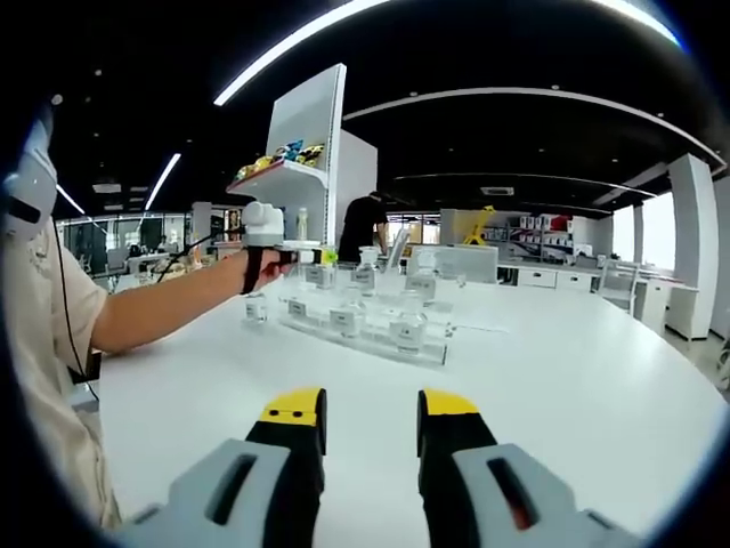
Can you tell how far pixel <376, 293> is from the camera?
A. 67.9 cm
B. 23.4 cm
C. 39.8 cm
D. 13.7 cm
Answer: C
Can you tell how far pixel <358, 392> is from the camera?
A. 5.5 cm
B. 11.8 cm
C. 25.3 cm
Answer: C
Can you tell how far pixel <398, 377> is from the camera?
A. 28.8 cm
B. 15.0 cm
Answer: A
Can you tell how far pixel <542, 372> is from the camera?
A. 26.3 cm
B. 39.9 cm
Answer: A
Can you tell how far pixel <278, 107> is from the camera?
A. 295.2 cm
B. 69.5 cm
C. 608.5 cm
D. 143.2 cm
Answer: D
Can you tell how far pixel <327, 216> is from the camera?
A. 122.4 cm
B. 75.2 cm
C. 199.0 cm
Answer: A
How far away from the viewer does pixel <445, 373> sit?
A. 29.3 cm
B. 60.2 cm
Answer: A
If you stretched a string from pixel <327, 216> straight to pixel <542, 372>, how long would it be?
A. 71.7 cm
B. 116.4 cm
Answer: B
